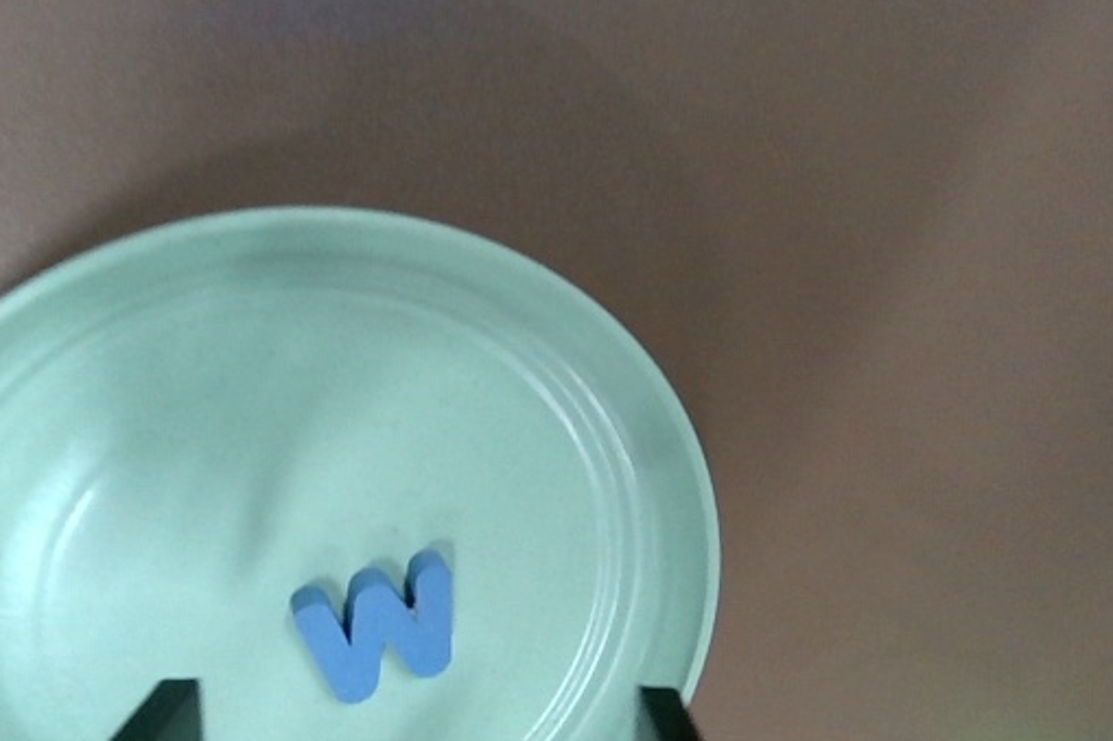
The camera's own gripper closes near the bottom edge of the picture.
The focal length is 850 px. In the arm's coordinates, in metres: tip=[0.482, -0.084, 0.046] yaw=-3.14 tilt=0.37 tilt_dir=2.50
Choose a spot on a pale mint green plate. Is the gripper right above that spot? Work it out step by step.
Pale mint green plate: at (97, 453)
Going straight down, the gripper lands at: (378, 625)
Error right in the picture ≈ -0.057 m
Error up in the picture ≈ 0.049 m
Picture right, in the arm's axes = (cos(yaw), sin(yaw)) = (cos(-3.14), sin(-3.14)) = (-1.000, -0.002)
Picture up, in the arm's axes = (-sin(yaw), cos(yaw)) = (0.002, -1.000)
Move = error right × picture right + error up × picture up = -0.057 × (-1.000, -0.002) + 0.049 × (0.002, -1.000) = (0.057, -0.049) m
Goal = tip + move = (0.482, -0.084) + (0.057, -0.049) = (0.539, -0.133) m
Length of the move = √(0.057² + (-0.049)²) = 0.075 m
Lined up (within 0.02 m)? 0.075 ≥ 0.02, so no
